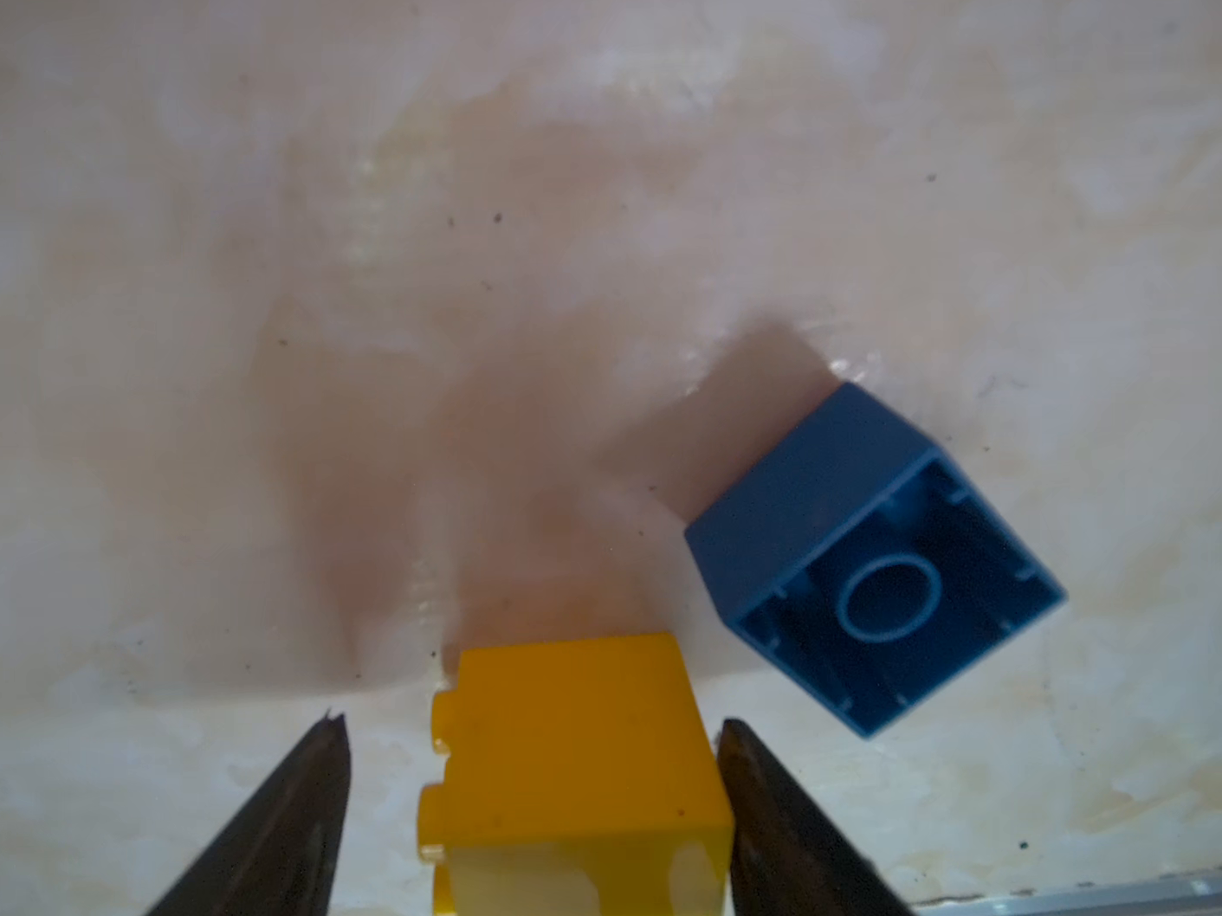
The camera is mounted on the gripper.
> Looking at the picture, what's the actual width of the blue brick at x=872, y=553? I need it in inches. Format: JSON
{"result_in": 1.2}
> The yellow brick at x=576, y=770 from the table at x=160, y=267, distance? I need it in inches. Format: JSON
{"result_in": 3.4}
